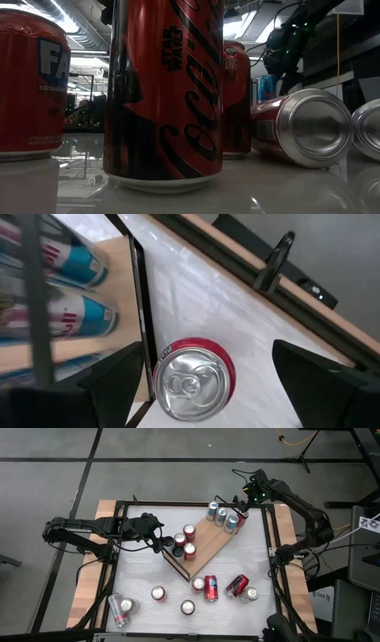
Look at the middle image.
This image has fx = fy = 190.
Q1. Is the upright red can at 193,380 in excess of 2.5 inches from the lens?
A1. Yes

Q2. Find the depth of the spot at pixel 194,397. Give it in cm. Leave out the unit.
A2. 14.1

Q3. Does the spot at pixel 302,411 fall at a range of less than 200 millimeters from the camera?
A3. Yes

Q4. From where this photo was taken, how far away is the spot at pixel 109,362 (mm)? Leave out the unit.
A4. 79

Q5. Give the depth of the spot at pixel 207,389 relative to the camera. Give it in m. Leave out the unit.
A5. 0.140

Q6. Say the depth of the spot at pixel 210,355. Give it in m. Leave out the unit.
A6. 0.142

